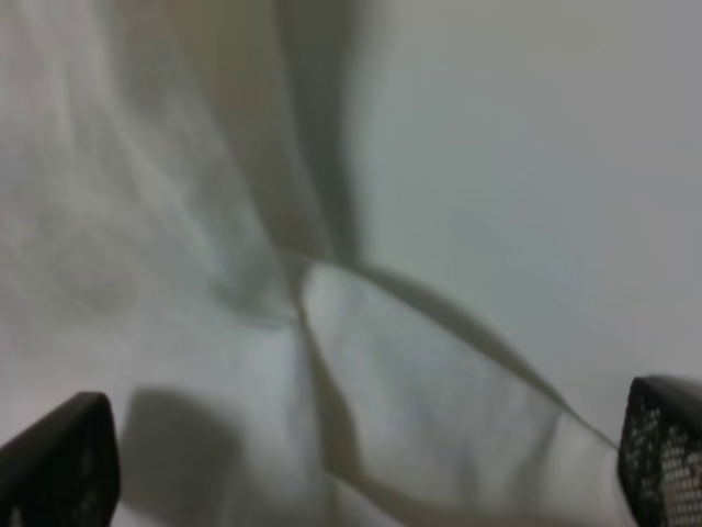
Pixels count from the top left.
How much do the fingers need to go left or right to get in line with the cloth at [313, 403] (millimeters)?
Left 11 mm
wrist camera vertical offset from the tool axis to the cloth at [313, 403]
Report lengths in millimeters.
Up 7 mm
